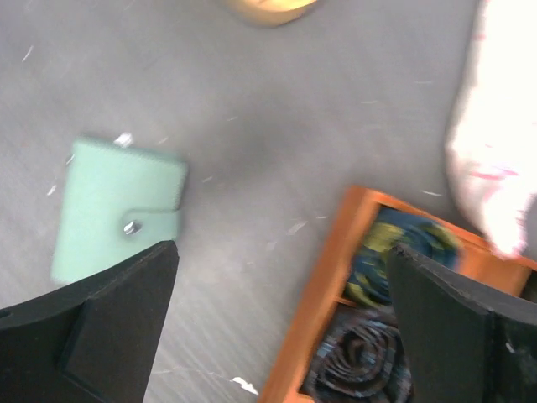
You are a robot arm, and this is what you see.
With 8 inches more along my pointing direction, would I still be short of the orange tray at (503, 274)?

no

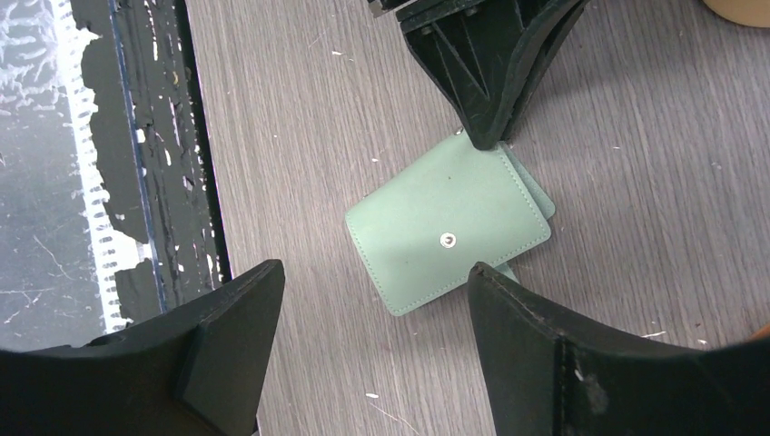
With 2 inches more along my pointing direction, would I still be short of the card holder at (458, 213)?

yes

